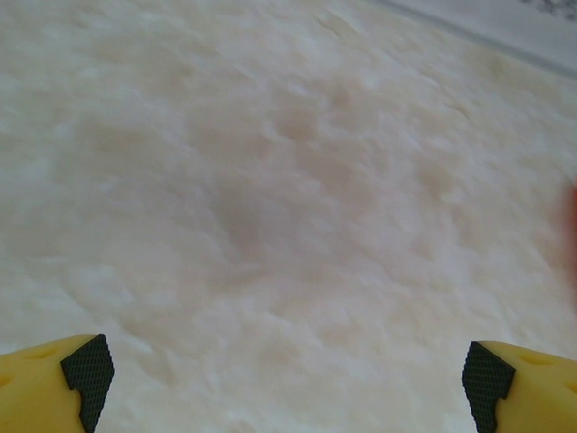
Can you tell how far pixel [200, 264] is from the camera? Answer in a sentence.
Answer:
The photo places pixel [200, 264] at a depth of 0.267 m.
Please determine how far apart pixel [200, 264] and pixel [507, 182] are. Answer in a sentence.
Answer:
In the real scene, pixel [200, 264] and pixel [507, 182] are separated by 0.295 m, point to point.
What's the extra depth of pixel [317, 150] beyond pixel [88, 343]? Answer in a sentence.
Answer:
Along the optical axis, pixel [317, 150] is offset behind pixel [88, 343] by 0.245 m.
